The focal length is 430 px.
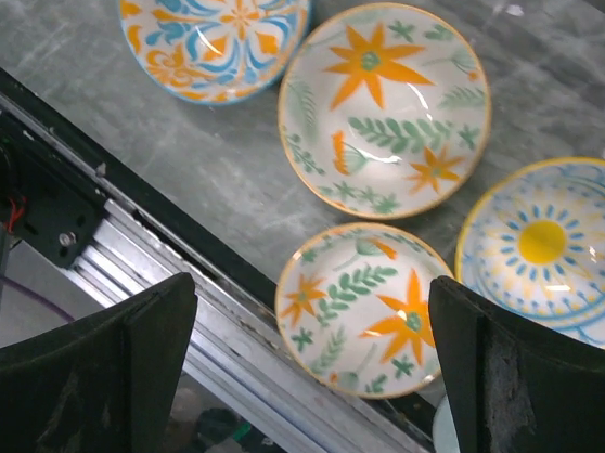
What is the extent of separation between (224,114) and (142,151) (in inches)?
3.03

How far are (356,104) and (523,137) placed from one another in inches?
4.53

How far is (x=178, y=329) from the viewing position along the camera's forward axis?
0.136 m

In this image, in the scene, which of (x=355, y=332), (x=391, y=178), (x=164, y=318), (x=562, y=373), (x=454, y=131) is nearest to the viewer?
(x=562, y=373)

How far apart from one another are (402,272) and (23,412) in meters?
0.267

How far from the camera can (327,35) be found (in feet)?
0.808

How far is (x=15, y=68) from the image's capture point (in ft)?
1.172

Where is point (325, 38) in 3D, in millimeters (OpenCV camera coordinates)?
(14, -109, 248)

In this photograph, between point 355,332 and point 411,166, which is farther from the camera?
point 355,332

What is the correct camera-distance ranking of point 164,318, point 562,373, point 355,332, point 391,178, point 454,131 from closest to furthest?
point 562,373 < point 164,318 < point 454,131 < point 391,178 < point 355,332

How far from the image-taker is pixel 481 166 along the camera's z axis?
289 millimetres

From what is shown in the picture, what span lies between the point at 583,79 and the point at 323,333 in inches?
9.67

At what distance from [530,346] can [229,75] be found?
0.270 meters

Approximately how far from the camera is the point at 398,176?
284mm

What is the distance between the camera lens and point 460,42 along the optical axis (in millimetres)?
228

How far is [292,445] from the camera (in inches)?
14.86

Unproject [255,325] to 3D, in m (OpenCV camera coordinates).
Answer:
(-0.039, 0.083, 0.360)

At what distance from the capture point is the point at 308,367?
293 mm

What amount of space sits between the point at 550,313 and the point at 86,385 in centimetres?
28.5

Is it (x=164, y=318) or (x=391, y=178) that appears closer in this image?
(x=164, y=318)

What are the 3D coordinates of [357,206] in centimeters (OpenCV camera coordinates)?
(3.4, -1.2, 26.3)

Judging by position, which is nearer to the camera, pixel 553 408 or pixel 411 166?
pixel 553 408

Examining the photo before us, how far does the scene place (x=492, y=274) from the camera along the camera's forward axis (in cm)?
28.8
